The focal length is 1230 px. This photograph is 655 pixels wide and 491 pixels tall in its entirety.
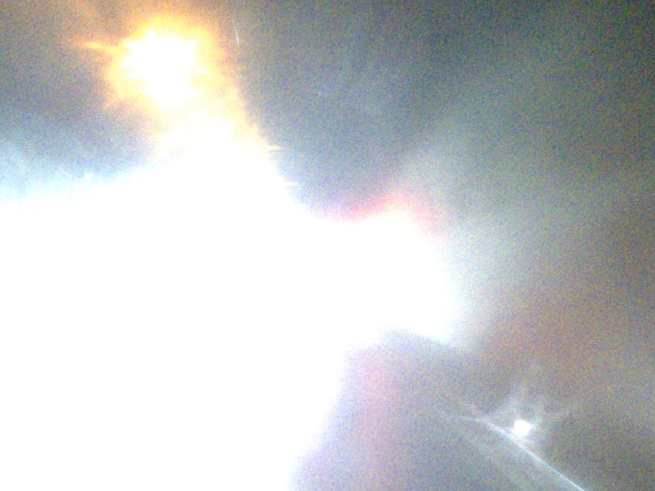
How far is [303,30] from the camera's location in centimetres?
2038

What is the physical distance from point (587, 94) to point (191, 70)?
9.12 m

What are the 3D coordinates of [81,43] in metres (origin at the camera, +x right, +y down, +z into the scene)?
(-4.08, -3.18, 20.41)

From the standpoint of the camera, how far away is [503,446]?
1147cm

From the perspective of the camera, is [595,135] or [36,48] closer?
[595,135]

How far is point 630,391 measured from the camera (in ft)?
40.4

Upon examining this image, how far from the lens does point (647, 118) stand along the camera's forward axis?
38.9ft

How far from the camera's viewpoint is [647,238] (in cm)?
1239

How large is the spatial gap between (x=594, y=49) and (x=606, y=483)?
6.22 m

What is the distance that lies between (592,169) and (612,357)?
8.42 feet

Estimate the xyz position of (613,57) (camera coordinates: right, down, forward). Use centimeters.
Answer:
(297, -186, 1282)

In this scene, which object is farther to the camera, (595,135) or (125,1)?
(125,1)

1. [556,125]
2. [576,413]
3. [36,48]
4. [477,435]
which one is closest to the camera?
[477,435]

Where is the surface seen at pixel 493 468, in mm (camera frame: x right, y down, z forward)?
(1458, 1869, 10747)

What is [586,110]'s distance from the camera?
14.5m

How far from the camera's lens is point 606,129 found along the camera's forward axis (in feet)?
44.6

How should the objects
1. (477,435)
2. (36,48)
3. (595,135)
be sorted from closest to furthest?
(477,435), (595,135), (36,48)

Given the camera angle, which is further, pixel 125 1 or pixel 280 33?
pixel 280 33

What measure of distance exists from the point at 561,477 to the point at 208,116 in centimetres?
1836

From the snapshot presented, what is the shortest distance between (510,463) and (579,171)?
572cm

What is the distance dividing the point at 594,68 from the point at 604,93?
11.9 inches

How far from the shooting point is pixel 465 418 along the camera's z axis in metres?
13.8

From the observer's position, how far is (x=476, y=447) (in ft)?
38.4
